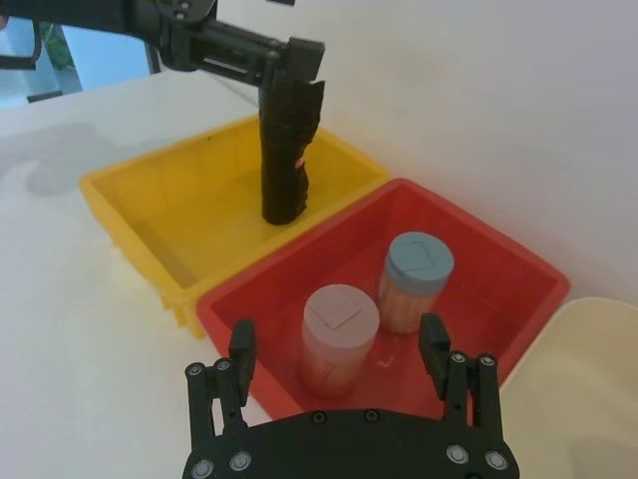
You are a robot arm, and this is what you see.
How far does the camera sit from the blue-lidded jar at <417, 264>? Tell me briefly.
Close to 29.2 cm.

From where this photo was taken, how far away is the pink-lidded jar at <335, 367>? Tell me briefly.
Maybe 25.8 cm.

Which is closer to where the photo was taken from, point <305, 419> or point <122, 398>? Answer in a sentence.
Point <305, 419> is closer to the camera.

